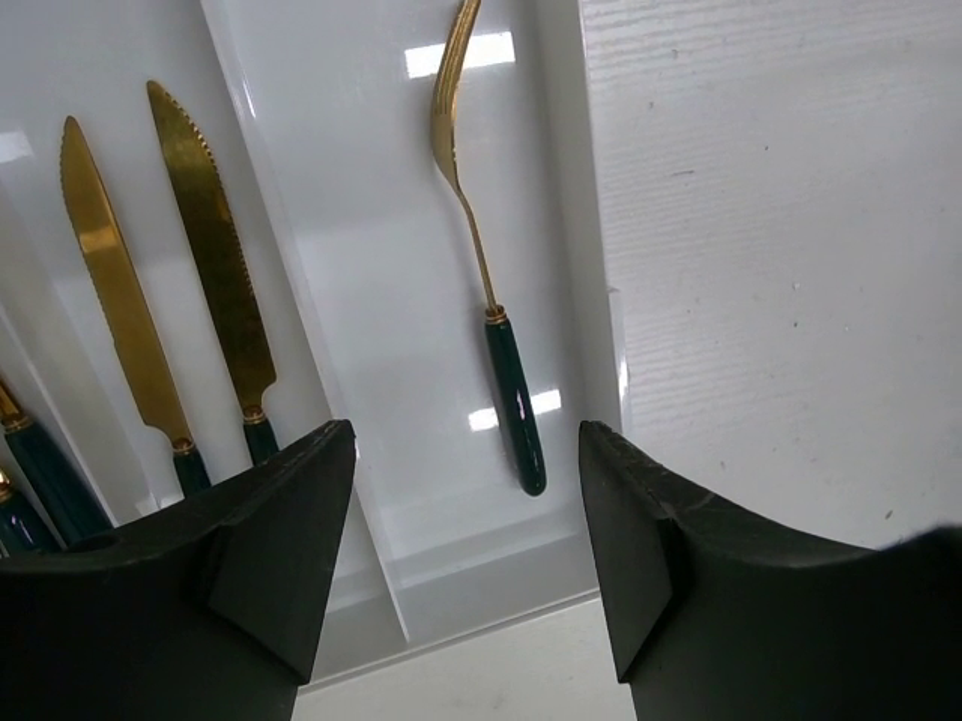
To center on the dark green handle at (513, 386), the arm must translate right.
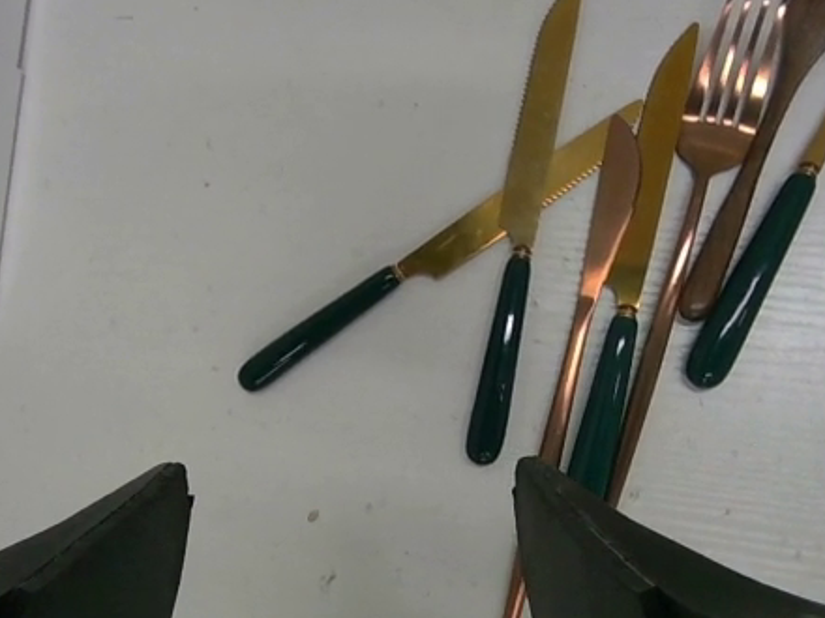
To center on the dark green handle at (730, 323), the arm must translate right.
